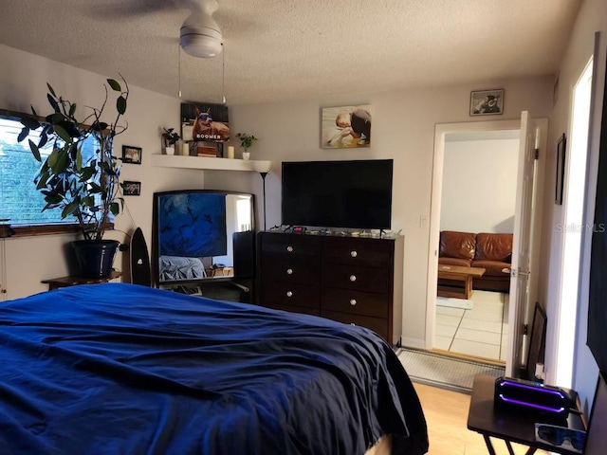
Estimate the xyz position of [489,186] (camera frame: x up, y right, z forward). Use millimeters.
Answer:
(653, 2950, 6430)

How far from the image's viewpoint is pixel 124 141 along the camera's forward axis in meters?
3.59

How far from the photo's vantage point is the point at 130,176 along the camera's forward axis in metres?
3.68

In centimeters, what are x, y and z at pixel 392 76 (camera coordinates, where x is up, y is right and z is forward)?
(121, 71, 325)

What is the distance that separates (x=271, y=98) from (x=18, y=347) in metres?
3.18

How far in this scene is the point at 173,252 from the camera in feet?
13.2

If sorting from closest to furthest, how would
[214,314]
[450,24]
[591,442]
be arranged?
1. [591,442]
2. [214,314]
3. [450,24]

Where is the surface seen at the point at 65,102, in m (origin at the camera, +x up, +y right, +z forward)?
(0.95, -1.80, 3.08)

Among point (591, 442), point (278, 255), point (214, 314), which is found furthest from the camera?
point (278, 255)

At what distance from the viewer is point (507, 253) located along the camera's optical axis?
19.3 ft

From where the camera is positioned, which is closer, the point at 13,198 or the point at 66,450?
the point at 66,450

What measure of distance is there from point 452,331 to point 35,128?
4003 millimetres

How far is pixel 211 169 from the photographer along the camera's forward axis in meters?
4.11

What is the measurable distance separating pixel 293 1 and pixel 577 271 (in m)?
2.02

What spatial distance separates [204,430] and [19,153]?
2768 mm

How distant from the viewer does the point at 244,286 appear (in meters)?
4.23

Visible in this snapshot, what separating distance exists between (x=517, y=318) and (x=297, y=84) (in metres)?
2.52

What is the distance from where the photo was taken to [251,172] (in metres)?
4.34

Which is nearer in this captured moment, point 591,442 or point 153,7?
point 591,442

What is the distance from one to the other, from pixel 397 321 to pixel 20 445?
3.12 m

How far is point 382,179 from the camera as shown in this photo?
3.61m

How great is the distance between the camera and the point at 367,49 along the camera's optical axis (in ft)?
8.78

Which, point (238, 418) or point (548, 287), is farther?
point (548, 287)
